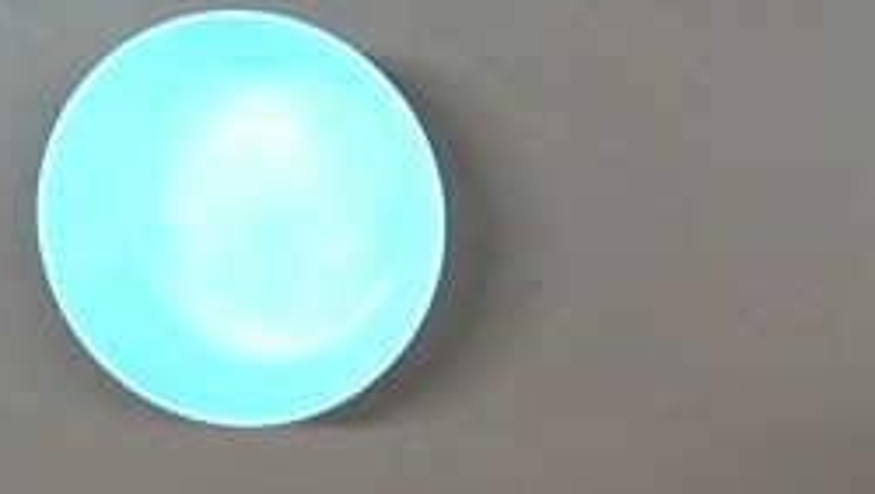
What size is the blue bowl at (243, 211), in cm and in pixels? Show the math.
True size ≈ 12.3 cm
Edges: (241, 12), (241, 425)
Size in pixels = 425 - 12 = 413 px
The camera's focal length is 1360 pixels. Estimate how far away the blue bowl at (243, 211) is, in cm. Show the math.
Distance = focal length × true size / size in pixels = 1360 × 12.3 / 413 = 40.5 cm
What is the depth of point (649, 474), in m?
0.45
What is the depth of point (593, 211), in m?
0.43
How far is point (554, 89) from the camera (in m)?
0.42
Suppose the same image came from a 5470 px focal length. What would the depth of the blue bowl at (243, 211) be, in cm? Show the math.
Distance = focal length × true size / size in pixels = 5470 × 12.3 / 413 = 162.9 cm
